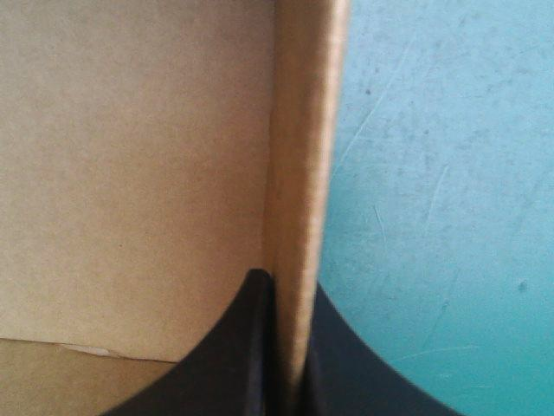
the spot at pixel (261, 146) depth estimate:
18 centimeters
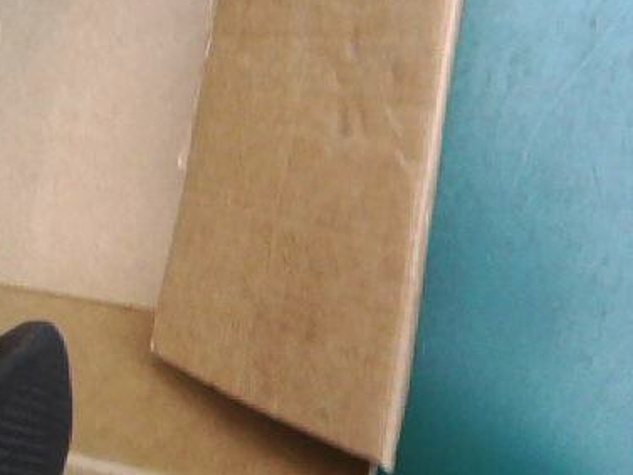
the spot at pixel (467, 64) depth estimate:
29 centimeters
